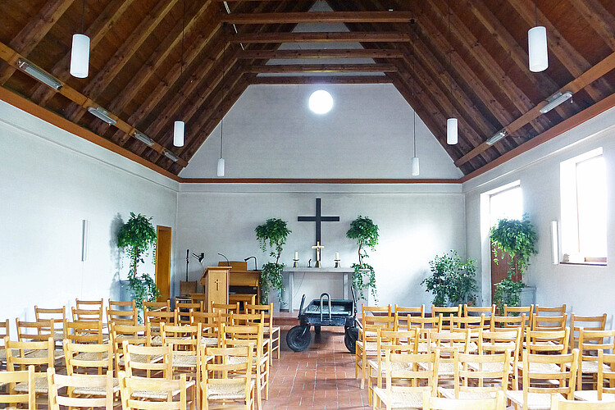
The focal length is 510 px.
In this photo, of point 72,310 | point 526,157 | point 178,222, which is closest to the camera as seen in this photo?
point 72,310

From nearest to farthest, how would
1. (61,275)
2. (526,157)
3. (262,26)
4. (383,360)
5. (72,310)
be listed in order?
(383,360) < (72,310) < (61,275) < (526,157) < (262,26)

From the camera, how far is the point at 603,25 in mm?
6191

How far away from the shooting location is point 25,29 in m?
6.37

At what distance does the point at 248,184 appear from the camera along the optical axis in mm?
14008

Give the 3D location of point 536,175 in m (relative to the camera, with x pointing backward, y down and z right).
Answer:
(-9.49, -0.55, 4.30)

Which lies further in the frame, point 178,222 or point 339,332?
point 178,222

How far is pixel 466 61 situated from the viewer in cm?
963

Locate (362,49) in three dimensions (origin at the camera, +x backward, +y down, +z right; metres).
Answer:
(-11.67, -3.59, 1.28)

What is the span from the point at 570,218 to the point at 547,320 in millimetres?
2819

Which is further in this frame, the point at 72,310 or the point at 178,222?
the point at 178,222

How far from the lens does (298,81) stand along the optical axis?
13750 mm

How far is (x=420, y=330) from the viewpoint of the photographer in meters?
5.27

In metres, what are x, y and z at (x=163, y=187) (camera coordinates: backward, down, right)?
(-13.02, -0.45, -3.71)

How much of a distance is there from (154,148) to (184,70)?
6.70ft

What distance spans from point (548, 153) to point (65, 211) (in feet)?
27.2

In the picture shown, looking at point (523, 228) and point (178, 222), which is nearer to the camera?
point (523, 228)

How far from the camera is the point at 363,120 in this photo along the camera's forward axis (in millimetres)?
13875

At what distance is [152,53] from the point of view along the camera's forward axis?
9.08 metres

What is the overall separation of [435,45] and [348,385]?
274 inches

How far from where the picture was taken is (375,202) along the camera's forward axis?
13922mm

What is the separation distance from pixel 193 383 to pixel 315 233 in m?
9.59

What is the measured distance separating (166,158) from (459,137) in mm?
7287
